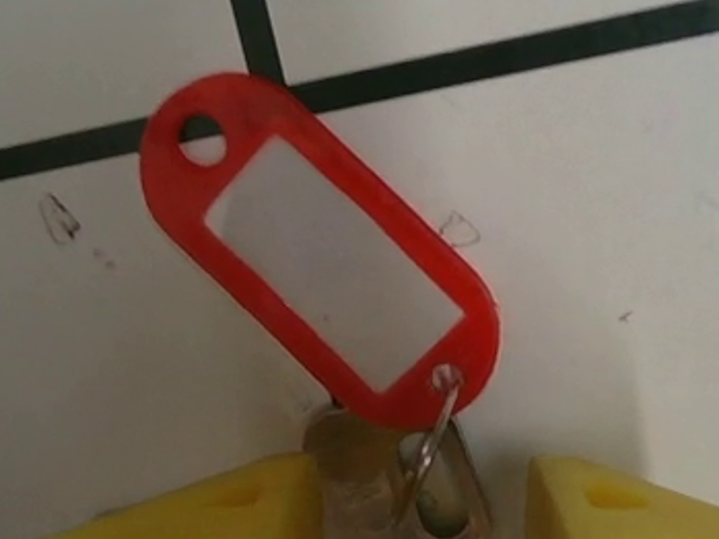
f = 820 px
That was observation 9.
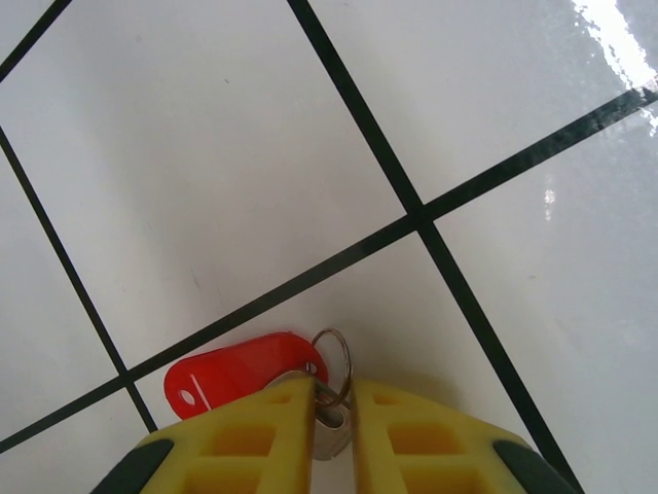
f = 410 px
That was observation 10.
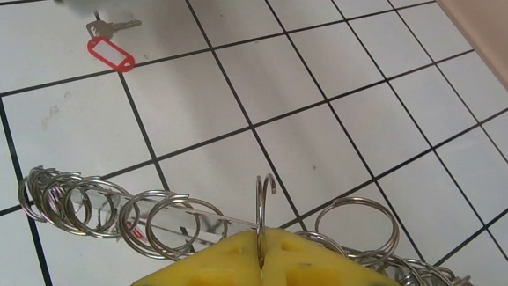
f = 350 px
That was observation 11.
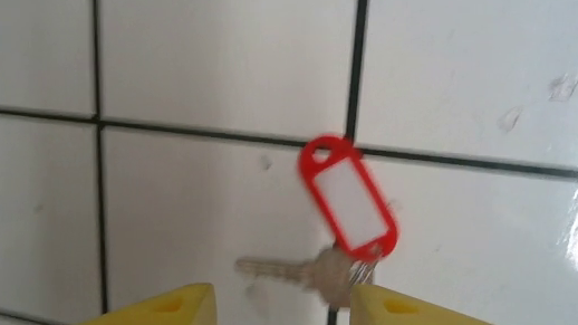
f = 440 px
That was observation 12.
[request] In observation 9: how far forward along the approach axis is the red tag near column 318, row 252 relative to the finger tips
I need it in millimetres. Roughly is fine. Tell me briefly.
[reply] Around 14mm to go.
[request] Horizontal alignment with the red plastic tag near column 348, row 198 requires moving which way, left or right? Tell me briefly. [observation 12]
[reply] From what I can see, right.
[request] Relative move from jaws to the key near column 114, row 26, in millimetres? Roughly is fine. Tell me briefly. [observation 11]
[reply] Approximately 147mm left, 2mm up and 292mm forward.
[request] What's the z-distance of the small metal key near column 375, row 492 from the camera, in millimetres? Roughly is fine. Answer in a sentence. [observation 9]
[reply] That's 100mm.
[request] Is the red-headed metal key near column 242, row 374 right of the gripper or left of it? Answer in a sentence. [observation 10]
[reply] That's left.
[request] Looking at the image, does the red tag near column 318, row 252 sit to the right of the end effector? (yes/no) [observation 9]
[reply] no
